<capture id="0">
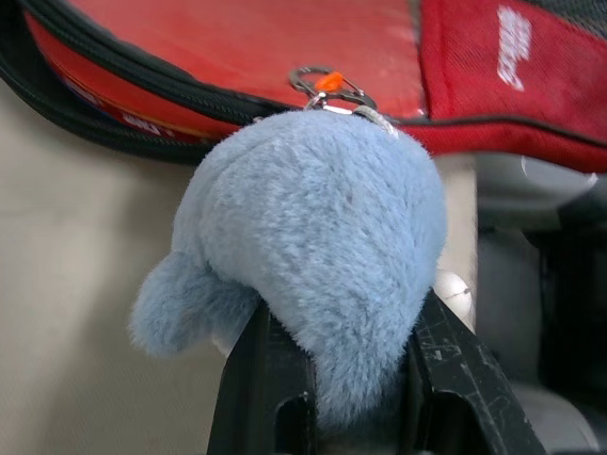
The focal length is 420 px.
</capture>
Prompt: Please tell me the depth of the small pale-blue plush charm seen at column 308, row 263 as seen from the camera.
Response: 64 millimetres.

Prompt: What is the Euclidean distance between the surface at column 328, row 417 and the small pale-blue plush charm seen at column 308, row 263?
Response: 24 millimetres.

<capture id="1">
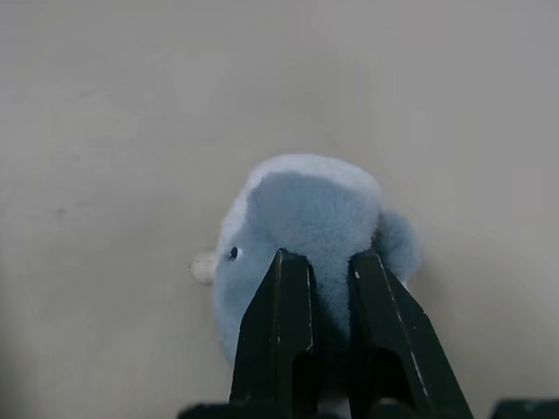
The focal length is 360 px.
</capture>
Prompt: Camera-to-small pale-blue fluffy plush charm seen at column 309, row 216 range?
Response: 86 millimetres.

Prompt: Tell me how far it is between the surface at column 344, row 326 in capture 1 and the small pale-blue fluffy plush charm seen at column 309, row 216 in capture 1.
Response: 26 millimetres.

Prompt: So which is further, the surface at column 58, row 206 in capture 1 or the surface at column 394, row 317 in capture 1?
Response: The surface at column 58, row 206 in capture 1.

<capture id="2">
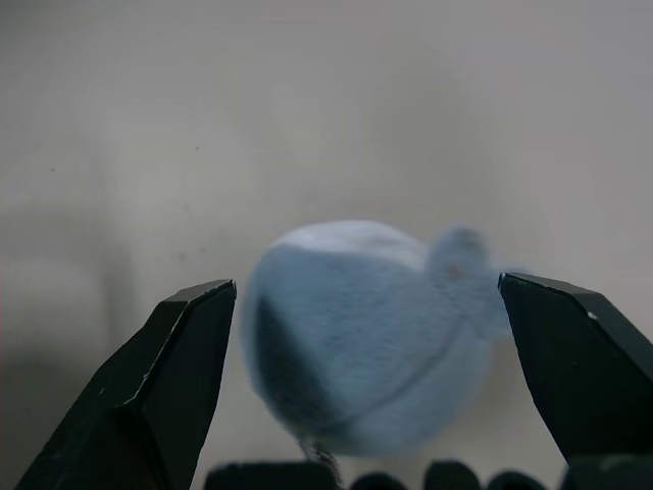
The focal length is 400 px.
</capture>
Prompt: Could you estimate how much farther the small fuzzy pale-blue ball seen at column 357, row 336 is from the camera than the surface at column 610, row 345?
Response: 27 millimetres.

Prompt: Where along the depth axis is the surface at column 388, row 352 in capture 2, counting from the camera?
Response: 94 millimetres.

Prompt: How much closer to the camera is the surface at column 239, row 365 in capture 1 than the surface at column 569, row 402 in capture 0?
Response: 242 millimetres.

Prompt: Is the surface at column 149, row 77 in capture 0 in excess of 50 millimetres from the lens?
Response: Yes.

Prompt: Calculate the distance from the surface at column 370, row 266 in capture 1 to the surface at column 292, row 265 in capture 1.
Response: 17 millimetres.

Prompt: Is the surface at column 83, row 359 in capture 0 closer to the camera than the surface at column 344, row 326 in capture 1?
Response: No.

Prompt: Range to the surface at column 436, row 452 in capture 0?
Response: 62 millimetres.

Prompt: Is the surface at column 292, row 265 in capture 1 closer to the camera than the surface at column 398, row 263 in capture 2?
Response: Yes.

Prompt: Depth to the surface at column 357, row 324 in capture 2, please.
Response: 95 millimetres.

